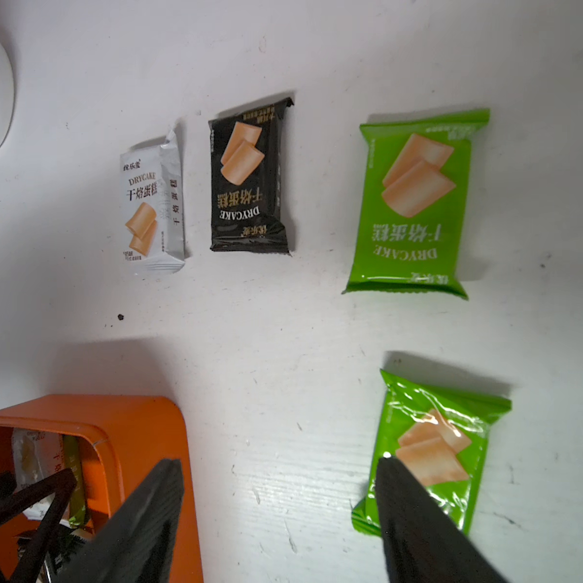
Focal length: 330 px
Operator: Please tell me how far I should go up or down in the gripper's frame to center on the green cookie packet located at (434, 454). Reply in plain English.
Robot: The TCP, moving up or down in the gripper frame to center on the green cookie packet located at (434, 454), needs to go 3.8 centimetres down.
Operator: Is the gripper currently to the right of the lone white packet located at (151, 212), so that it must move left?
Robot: Yep
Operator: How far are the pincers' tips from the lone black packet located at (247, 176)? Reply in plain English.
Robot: Measured at the fingertips, my distance to the lone black packet located at (247, 176) is 14.2 centimetres.
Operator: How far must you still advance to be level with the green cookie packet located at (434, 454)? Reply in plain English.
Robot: The remaining forward travel before the fingers are even with the green cookie packet located at (434, 454) is 3.7 centimetres.
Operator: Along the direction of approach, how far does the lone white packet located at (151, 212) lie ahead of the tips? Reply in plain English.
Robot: Along the gripper's pointing direction, the lone white packet located at (151, 212) lies ahead of the fingertips by 15.4 centimetres.
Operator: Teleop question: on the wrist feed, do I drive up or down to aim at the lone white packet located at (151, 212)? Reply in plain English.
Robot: In the wrist camera image, pointing straight at the lone white packet located at (151, 212) requires the gripper to move up.
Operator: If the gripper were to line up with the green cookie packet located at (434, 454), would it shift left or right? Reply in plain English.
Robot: The lateral correction needed for the green cookie packet located at (434, 454) is to the right.
